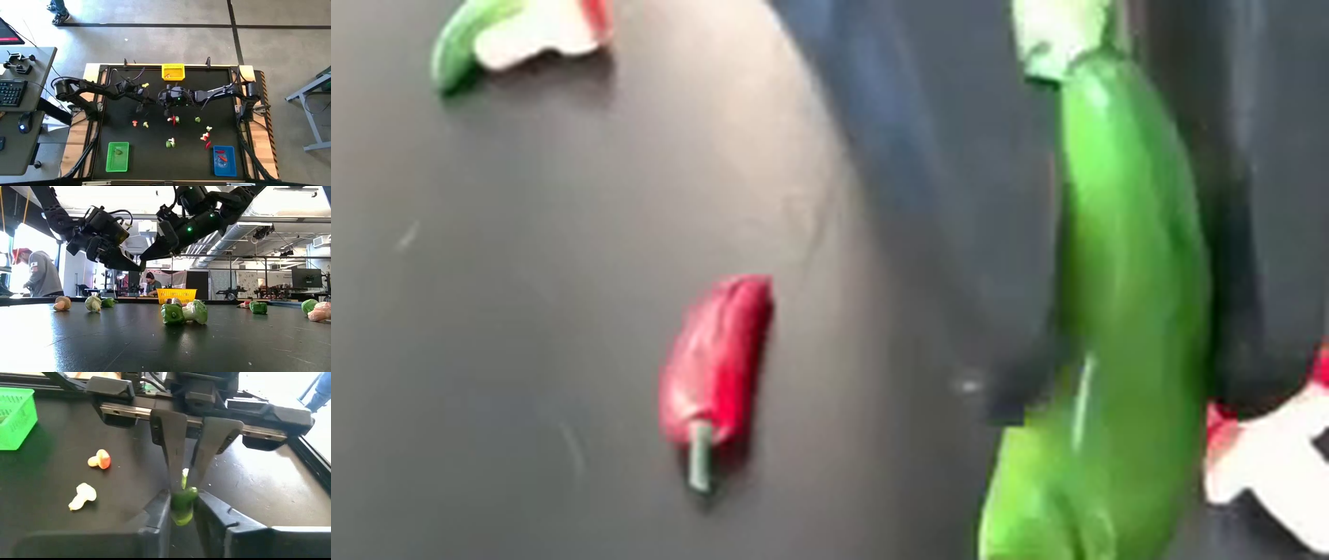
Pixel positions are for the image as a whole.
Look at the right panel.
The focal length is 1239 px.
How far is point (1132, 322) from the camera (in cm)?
9.9
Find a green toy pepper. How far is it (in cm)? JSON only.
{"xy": [1124, 260], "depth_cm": 9.7}
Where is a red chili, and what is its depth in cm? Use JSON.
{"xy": [713, 359], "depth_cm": 25.6}
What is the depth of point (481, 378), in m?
0.27
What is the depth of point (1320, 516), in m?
0.22
